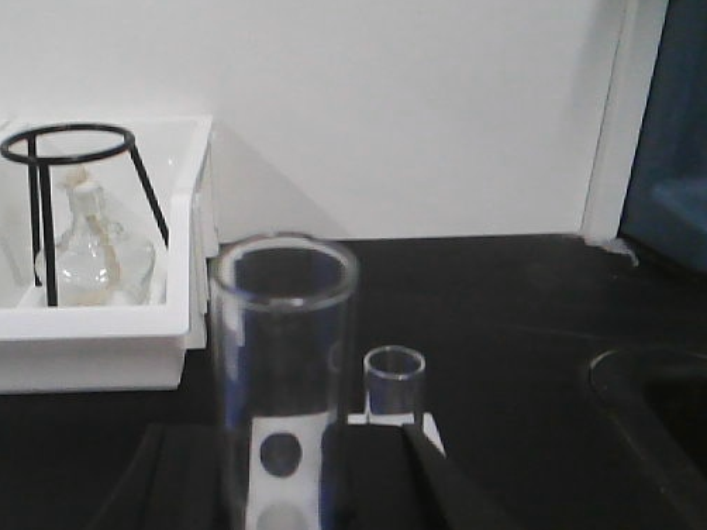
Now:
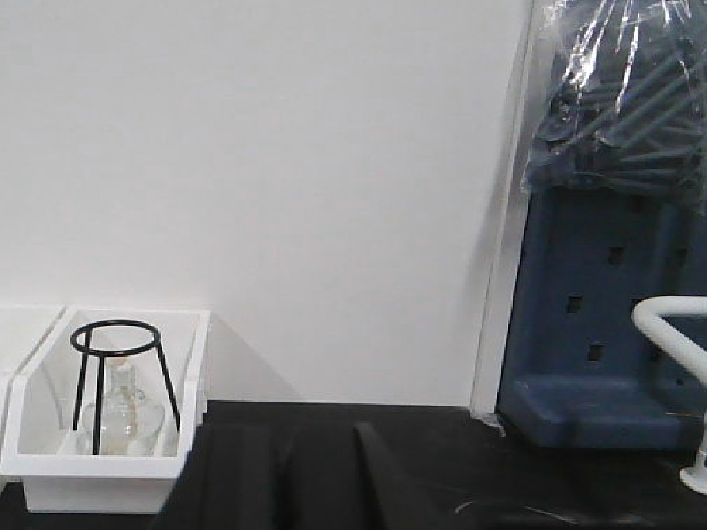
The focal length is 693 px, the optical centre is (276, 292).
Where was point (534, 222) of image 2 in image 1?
out of view
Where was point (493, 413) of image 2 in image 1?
[616, 237]
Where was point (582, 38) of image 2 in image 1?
out of view
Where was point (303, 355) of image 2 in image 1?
[347, 174]
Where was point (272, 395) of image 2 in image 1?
[307, 233]
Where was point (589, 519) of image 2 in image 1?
out of view
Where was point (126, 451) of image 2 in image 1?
[102, 307]
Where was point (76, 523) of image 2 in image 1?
[31, 408]
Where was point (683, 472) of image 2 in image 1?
out of view
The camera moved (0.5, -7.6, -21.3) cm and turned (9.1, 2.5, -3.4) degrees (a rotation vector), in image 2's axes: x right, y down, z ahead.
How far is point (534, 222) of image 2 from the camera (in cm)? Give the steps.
In image 1: out of view, so can't triangulate
Depth ≈ 73.2 cm
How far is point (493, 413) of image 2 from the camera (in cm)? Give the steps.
In image 1: (616, 237)
Lens distortion: small
Corrected for the turn = (616, 237) rotated by (-9.1, -2.5, 3.4) degrees = (579, 366)
Disparity in x = 579 - 493 = 86 px
Pixels from centre = 579 - 276 = 303 px
Depth = (focal length * move right - pixels from centre * move ahead) / disparity = (693 * 0.5 - 303 * (-21.3)) / 86 = (346.5 - (-6453.9)) / 86 = 6800.4 / 86 = 79.1 cm
